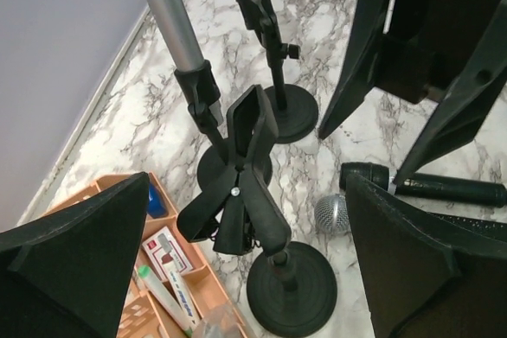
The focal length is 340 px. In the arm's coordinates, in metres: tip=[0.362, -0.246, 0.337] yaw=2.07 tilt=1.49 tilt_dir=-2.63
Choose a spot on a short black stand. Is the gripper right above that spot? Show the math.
Short black stand: at (291, 293)
Where the gripper would land: (250, 189)
Error right in the picture ~ -0.010 m (as if seen from straight overhead; perspective puts the point's pixel right of the landing spot)
Error up in the picture ~ 0.012 m (as if seen from straight overhead; perspective puts the point's pixel below the landing spot)
Picture right, in the arm's axes = (cos(yaw), sin(yaw)) = (cos(2.07), sin(2.07)) = (-0.479, 0.878)
Picture up, in the arm's axes = (-sin(yaw), cos(yaw)) = (-0.878, -0.479)
Move = error right * picture right + error up * picture up = -0.010 * (-0.479, 0.878) + 0.012 * (-0.878, -0.479) = (-0.006, -0.015) m
Target = tip + move = (0.362, -0.246) + (-0.006, -0.015) = (0.356, -0.261) m
Distance to move = sqrt((-0.006)**2 + (-0.015)**2) = 0.016 m
Lined up (within 0.02 m)? 0.016 < 0.02, so yes
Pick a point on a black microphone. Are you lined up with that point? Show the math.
Black microphone: at (429, 187)
Where the gripper would land: (250, 189)
Error right in the picture ~ 0.174 m
Error up in the picture ~ 0.129 m
Picture right, in the arm's axes = (cos(yaw), sin(yaw)) = (cos(2.07), sin(2.07)) = (-0.479, 0.878)
Picture up, in the arm's axes = (-sin(yaw), cos(yaw)) = (-0.878, -0.479)
Move = error right * picture right + error up * picture up = 0.174 * (-0.479, 0.878) + 0.129 * (-0.878, -0.479) = (-0.197, 0.091) m
Target = tip + move = (0.362, -0.246) + (-0.197, 0.091) = (0.165, -0.155) m
Distance to move = sqrt((-0.197)**2 + 0.091**2) = 0.217 m
Lined up (within 0.02 m)? 0.217 >= 0.02, so no
